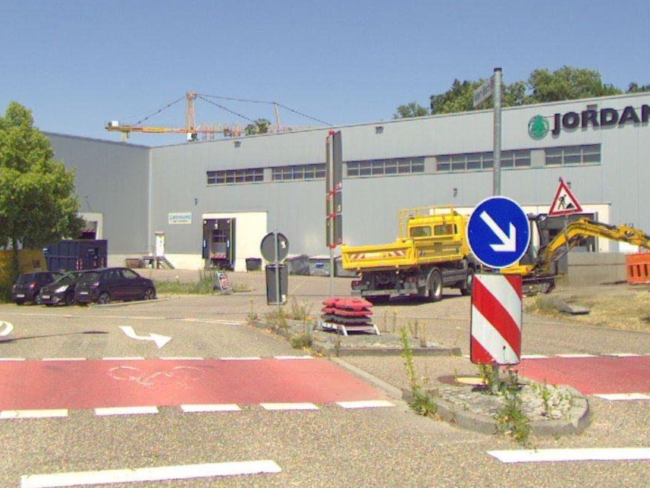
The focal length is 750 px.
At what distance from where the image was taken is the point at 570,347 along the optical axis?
1059 centimetres

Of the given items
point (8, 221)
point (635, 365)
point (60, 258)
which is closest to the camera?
point (635, 365)

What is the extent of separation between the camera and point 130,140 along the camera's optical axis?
68.7 metres

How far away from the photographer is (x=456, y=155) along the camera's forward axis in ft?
175

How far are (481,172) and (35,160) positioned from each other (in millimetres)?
30371

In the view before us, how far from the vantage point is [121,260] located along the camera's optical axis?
6791cm

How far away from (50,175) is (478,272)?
1217 inches

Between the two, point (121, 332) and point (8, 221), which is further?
point (8, 221)

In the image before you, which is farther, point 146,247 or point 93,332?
point 146,247

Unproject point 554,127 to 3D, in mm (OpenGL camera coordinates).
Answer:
(14518, 7207, -49504)

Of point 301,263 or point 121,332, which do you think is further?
point 301,263

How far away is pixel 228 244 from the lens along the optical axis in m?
64.1

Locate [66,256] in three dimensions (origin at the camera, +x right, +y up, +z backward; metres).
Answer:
(-18.01, -0.84, -50.26)

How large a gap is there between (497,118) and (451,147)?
3655 millimetres

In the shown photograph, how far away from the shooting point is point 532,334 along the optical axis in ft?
40.2

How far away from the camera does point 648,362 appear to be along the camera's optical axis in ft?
30.9

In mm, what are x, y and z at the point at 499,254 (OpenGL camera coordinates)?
(1480, -81, -6690)

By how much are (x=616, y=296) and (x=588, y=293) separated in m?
1.64

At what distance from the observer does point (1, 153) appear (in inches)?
1355

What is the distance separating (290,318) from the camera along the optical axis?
1244 cm

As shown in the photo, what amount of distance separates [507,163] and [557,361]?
1716 inches

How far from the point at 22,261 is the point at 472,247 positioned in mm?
35377

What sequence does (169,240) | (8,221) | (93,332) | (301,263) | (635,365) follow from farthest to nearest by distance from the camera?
(169,240) → (301,263) → (8,221) → (93,332) → (635,365)
